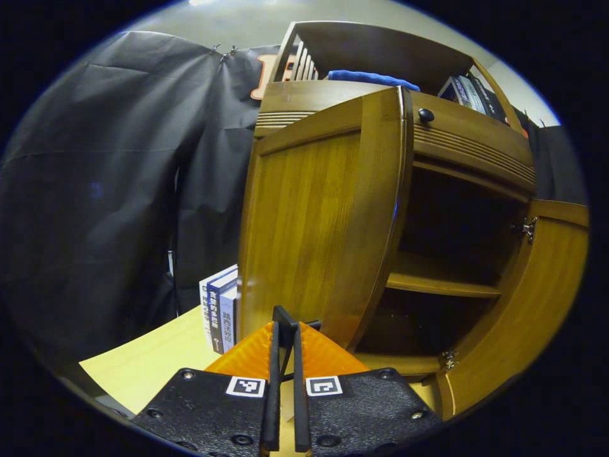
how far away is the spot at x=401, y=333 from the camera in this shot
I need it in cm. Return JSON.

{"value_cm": 53.0}

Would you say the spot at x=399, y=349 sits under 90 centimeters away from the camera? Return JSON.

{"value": true}

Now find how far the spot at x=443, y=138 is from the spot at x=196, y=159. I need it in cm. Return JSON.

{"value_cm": 70.6}

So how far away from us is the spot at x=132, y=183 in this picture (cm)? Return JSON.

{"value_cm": 41.7}

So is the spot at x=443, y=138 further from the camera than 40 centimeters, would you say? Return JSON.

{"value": false}

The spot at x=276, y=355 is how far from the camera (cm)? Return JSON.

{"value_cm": 9.1}

